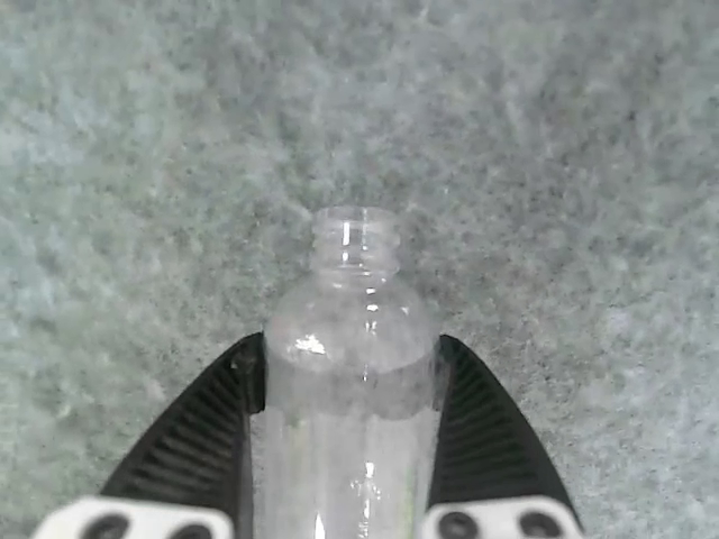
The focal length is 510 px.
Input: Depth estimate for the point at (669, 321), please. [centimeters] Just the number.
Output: 14.1
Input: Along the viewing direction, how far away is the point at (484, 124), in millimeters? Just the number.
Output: 120
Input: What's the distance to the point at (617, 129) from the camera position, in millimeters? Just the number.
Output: 122
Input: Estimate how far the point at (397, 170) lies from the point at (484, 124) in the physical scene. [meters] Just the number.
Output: 0.023
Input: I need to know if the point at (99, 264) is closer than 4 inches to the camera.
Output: No
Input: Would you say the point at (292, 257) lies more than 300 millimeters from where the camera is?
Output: No
